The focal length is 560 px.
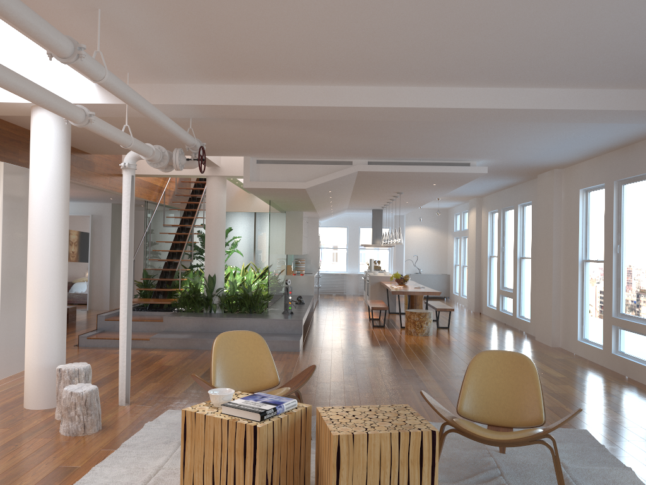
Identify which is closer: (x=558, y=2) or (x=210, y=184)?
(x=558, y=2)

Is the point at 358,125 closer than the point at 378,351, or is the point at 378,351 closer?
the point at 358,125

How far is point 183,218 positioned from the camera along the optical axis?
36.6 feet

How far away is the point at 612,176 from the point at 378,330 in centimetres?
460

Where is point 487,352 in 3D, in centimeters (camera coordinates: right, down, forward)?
(116, 77, 393)

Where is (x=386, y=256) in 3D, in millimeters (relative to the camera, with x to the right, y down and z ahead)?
(2019, 452, 17818)

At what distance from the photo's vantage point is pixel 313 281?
12.7m

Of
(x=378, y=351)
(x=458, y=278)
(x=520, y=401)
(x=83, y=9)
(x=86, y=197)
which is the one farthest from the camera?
(x=458, y=278)

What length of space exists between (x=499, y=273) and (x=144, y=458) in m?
9.37

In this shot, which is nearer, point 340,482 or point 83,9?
point 340,482

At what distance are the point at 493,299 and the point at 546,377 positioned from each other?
614cm

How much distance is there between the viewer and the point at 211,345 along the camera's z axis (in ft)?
25.5

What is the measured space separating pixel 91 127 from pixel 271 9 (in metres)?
1.48

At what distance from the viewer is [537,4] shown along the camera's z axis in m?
3.10

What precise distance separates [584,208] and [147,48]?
6.38 metres

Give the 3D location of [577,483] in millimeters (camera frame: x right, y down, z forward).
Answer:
(1566, 1481, 3443)

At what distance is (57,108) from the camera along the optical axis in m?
3.28

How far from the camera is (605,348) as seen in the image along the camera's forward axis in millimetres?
7069

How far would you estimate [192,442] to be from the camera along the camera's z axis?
3.07m

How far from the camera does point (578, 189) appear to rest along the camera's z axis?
26.0 feet

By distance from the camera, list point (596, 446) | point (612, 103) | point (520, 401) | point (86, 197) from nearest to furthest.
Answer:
1. point (520, 401)
2. point (596, 446)
3. point (612, 103)
4. point (86, 197)

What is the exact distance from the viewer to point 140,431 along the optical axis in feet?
14.0

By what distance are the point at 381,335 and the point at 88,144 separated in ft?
17.5
